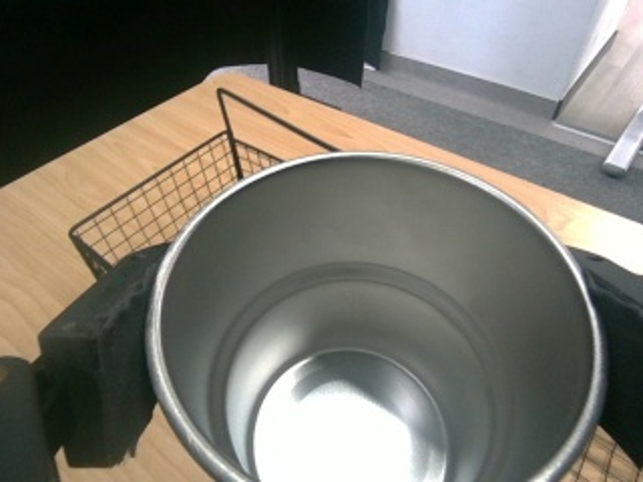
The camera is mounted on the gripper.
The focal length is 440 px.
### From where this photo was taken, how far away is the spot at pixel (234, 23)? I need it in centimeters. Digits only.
141.5

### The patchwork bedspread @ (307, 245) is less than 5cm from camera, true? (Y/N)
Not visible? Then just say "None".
None

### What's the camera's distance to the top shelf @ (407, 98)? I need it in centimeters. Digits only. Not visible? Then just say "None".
None

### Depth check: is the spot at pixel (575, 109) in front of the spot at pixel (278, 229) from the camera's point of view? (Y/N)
N

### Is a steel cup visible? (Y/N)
Y

